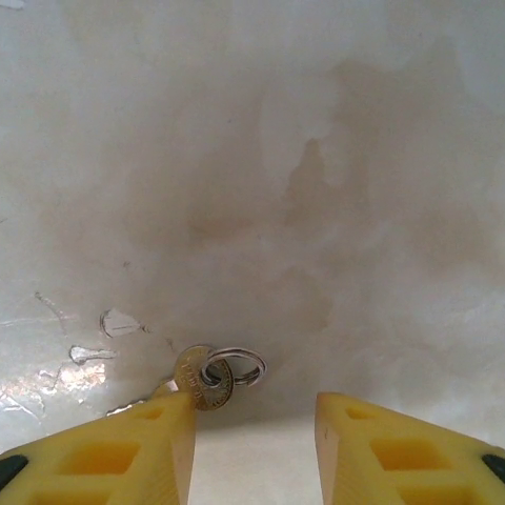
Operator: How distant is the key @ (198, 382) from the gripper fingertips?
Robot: 1.6 cm.
